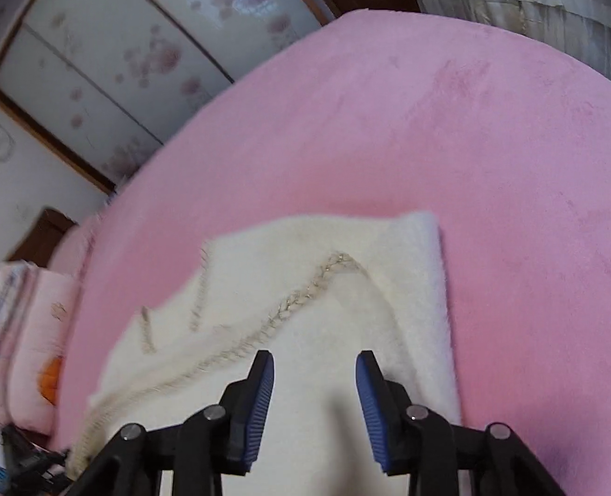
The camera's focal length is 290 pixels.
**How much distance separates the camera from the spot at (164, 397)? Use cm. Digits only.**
25.9

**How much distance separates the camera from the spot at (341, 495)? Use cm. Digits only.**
12.5

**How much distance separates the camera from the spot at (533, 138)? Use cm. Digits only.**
18.0

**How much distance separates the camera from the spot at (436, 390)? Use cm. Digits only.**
12.6

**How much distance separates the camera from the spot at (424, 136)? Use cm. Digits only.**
25.7

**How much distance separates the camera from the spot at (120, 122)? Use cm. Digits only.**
163.4

